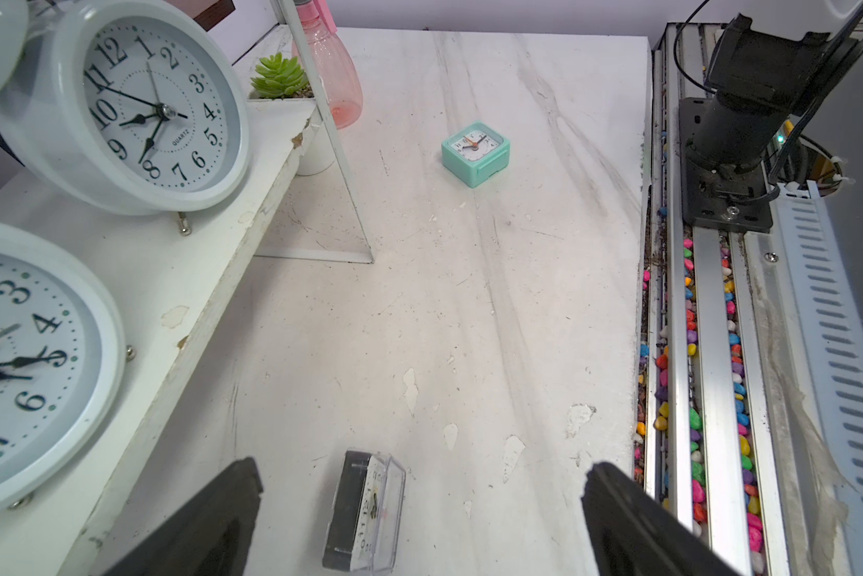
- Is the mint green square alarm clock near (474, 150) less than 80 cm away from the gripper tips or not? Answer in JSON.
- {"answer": true}
